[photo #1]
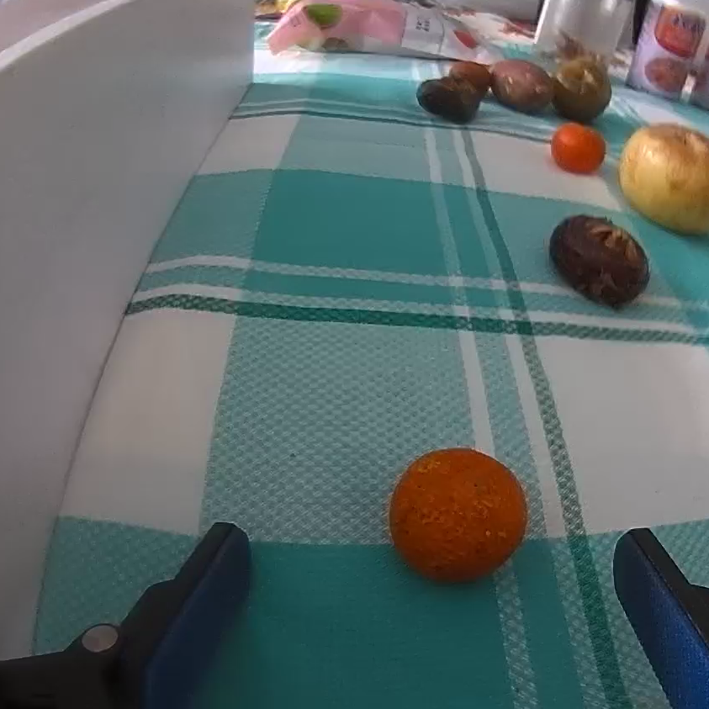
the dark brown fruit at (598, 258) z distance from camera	18.9 centimeters
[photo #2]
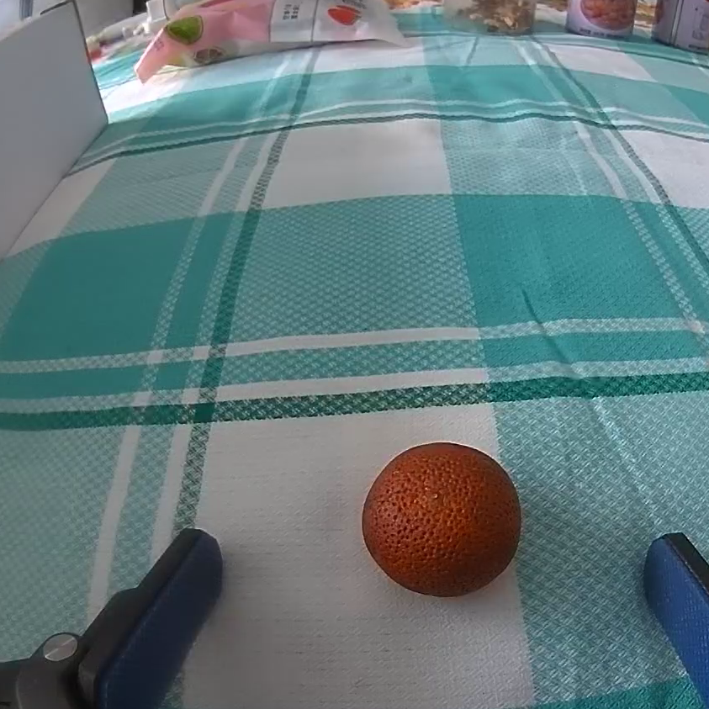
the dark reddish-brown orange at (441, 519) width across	3.1 centimeters
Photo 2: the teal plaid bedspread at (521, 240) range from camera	17.7 centimeters
